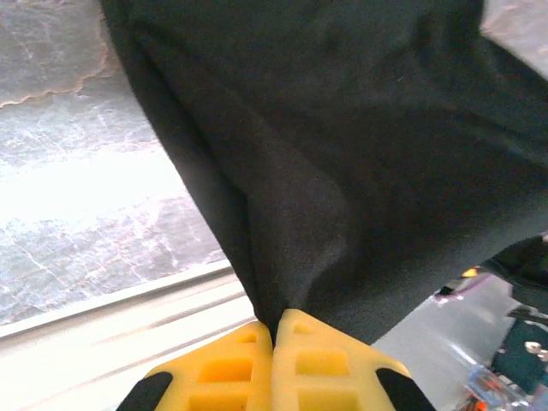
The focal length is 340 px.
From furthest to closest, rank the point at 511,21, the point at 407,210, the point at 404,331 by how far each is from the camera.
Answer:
the point at 404,331 → the point at 511,21 → the point at 407,210

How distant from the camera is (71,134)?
0.156 meters

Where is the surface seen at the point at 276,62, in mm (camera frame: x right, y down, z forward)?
(4, -82, 192)

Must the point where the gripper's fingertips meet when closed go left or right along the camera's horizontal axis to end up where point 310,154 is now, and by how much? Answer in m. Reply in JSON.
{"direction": "right", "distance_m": 0.025}

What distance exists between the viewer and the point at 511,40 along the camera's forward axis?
29.6 cm

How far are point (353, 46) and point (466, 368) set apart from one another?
27.04 inches

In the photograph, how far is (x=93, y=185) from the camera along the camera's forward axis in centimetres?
17.0

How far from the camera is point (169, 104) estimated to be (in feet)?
0.553

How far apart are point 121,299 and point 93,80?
12.6 centimetres

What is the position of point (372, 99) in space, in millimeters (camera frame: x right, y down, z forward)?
(73, -76, 239)

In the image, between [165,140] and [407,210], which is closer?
[165,140]

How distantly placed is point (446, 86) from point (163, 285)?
0.269 meters

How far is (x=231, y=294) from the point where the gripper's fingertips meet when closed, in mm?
154

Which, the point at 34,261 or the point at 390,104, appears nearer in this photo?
the point at 34,261

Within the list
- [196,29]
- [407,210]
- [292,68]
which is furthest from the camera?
[407,210]

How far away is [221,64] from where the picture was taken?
17.6 cm

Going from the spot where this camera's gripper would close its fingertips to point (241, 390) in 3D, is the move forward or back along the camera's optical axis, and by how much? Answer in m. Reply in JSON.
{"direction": "back", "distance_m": 0.035}

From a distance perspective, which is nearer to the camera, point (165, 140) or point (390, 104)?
point (165, 140)

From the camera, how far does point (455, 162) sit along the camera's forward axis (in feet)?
0.838

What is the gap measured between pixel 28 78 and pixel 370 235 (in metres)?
0.196

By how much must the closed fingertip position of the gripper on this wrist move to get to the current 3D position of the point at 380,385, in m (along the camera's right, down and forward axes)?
(0.018, -0.004, -0.036)

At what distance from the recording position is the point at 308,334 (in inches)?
3.10

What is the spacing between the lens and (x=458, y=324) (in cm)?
52.9

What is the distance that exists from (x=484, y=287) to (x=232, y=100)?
516 mm

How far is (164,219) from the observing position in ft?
0.653

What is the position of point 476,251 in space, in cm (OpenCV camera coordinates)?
(14.4, 3.1, 23.3)
